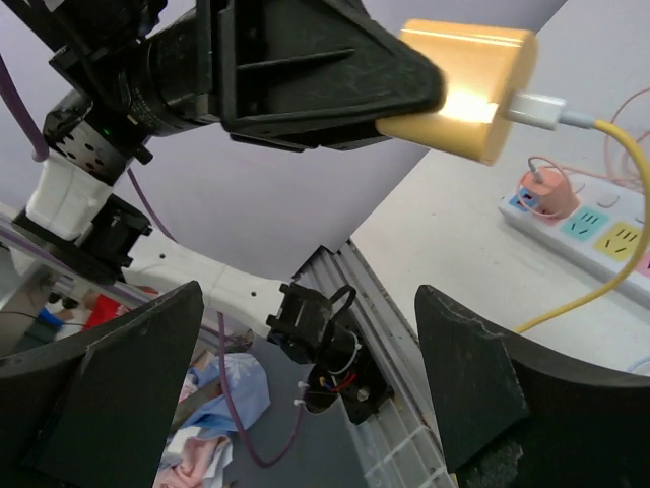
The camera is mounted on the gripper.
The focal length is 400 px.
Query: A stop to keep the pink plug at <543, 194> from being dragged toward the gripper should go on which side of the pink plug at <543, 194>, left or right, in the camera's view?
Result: left
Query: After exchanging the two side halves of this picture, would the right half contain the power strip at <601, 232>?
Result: no
